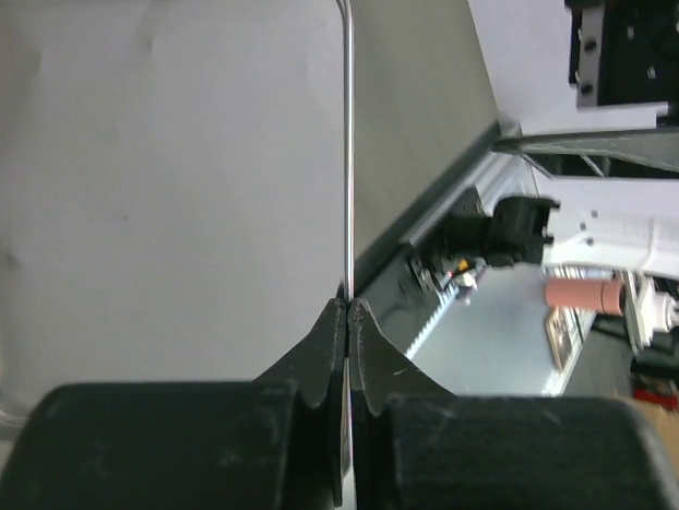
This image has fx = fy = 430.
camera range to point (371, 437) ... 4.6cm
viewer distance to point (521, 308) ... 81.0cm
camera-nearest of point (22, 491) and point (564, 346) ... point (22, 491)
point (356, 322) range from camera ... 11.8cm
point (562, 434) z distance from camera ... 3.2cm
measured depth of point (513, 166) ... 78.2cm
